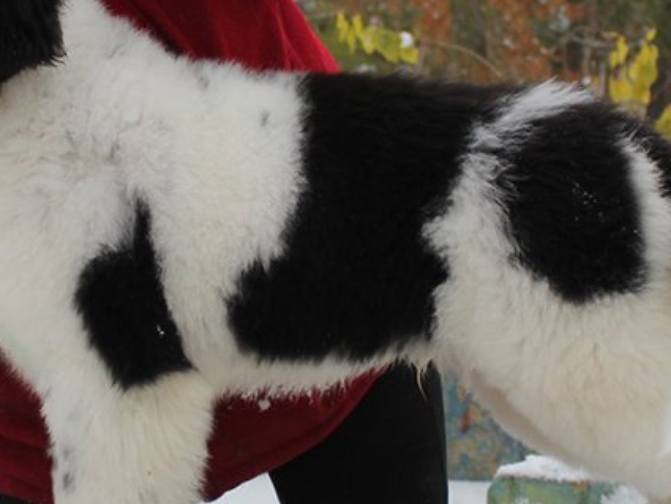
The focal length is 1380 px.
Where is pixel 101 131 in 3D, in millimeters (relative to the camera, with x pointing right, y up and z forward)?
(-397, 204, 2328)

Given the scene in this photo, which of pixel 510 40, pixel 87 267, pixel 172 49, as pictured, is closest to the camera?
pixel 87 267

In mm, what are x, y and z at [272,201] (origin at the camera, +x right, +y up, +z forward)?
(-106, 85, 2315)

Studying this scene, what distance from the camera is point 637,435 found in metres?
2.23

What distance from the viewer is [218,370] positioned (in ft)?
7.85

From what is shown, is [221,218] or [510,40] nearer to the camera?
[221,218]

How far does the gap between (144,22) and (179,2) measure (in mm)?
99

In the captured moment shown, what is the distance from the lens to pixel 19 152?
7.64ft

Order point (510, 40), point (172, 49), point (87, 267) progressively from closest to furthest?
point (87, 267), point (172, 49), point (510, 40)

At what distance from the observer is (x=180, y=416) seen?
229 centimetres

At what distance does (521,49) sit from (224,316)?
1470 centimetres

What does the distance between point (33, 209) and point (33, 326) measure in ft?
0.64

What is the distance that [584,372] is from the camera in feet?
7.30

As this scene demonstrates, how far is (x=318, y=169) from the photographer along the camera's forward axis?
233 cm

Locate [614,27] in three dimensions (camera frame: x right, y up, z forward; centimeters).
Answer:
(502, 403, 2497)

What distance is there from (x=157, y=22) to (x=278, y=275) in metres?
0.68

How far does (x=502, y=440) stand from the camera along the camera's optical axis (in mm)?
6711

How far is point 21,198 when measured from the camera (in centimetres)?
231

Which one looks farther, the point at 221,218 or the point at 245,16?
the point at 245,16

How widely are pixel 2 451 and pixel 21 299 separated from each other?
682mm

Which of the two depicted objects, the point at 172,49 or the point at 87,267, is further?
the point at 172,49

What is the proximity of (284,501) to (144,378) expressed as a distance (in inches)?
36.6

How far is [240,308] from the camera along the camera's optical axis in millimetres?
2322
